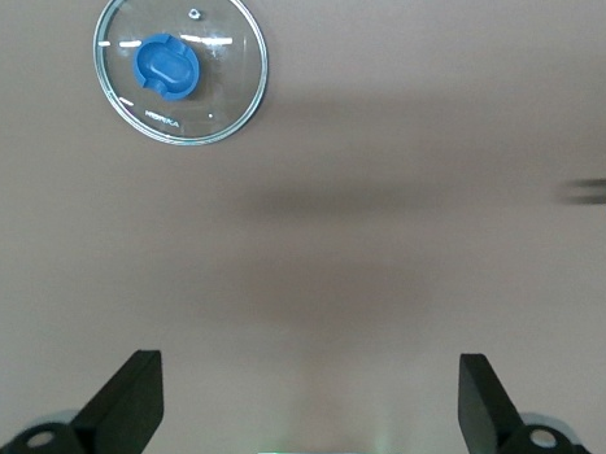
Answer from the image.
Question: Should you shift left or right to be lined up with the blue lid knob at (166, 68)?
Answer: left

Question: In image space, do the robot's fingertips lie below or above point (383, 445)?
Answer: above

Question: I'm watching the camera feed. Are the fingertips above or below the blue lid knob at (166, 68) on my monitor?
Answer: below

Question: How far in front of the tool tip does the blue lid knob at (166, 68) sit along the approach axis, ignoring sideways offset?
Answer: 12.6 in

